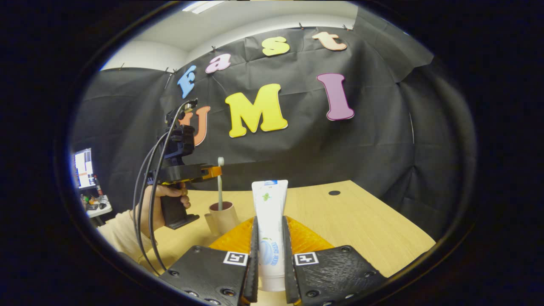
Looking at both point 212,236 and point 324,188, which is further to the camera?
point 324,188

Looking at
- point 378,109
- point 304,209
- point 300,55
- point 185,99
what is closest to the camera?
point 304,209

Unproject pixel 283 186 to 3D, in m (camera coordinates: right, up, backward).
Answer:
(0.012, -0.040, -0.155)

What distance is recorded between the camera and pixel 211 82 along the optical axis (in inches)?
32.43

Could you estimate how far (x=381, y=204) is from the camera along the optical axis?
0.346m

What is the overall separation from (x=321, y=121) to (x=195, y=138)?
86.7 cm

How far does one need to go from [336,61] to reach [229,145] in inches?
35.89

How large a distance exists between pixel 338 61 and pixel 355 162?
2.300ft

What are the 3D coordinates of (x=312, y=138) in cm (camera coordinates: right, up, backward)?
(20.8, 10.6, -70.0)

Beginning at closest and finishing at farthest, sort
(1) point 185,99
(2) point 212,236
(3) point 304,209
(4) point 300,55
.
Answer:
(2) point 212,236 → (3) point 304,209 → (4) point 300,55 → (1) point 185,99

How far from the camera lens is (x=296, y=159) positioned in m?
0.740

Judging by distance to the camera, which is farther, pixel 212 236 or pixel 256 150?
pixel 256 150

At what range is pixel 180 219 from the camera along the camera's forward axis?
0.625ft

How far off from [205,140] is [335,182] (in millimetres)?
899

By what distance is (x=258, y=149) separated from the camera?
78.4 cm

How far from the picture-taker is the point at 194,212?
1.575ft

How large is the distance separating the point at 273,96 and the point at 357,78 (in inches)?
20.93

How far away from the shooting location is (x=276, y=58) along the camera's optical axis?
0.691m

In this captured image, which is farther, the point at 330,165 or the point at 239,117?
the point at 239,117

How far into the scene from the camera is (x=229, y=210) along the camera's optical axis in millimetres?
342

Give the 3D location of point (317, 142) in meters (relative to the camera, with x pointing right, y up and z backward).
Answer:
(0.236, 0.083, -0.697)

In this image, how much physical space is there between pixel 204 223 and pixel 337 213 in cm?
47.7

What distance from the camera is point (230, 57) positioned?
767mm
